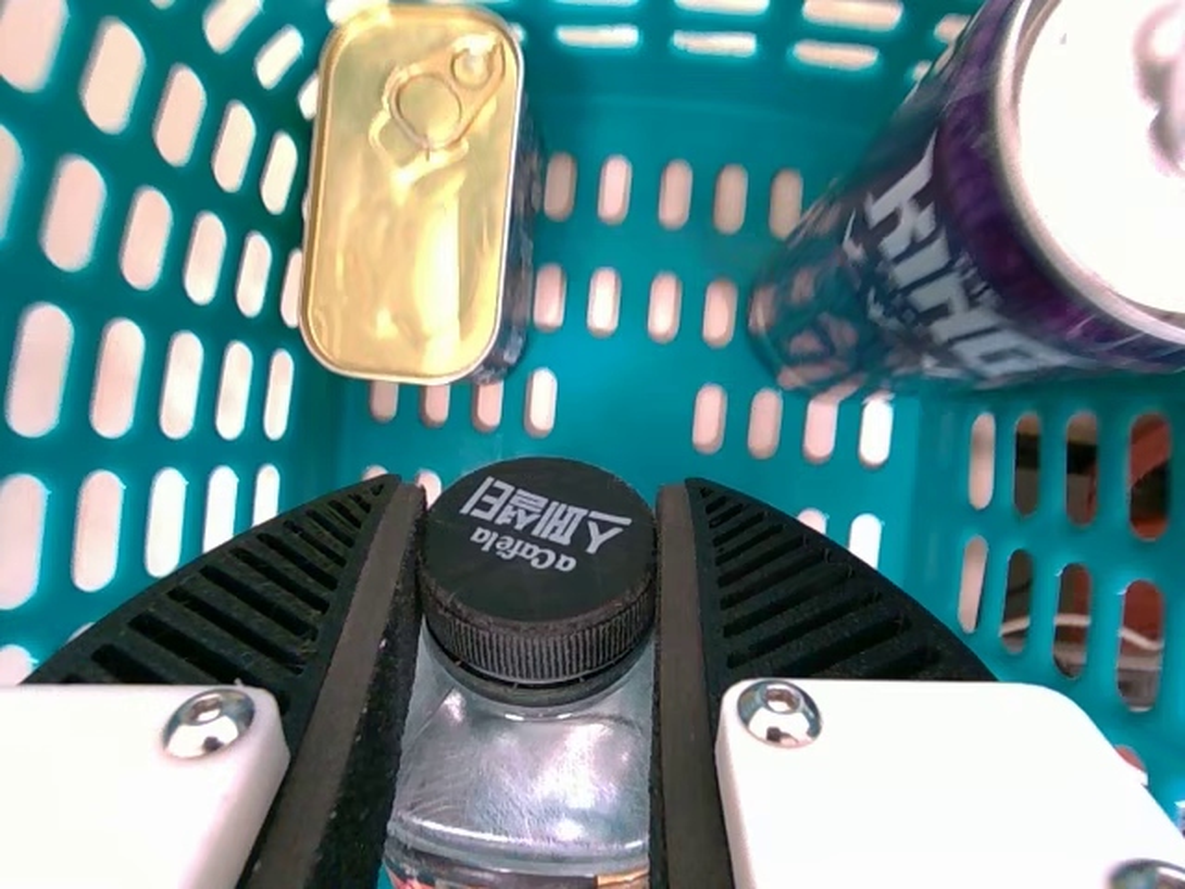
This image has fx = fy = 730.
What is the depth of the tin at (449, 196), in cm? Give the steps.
Real size ~ 6.3 cm
Edge pixels: (312, 184), (537, 204)
Apparent size = sqrt((537 - 312)**2 + (204 - 184)**2) = 226 px
Distance from the camera = focal length * real size / apparent size = 730 * 6.3 / 226 = 20.3 cm
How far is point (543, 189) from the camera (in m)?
0.236
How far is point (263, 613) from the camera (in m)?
0.091
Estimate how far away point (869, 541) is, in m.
0.233
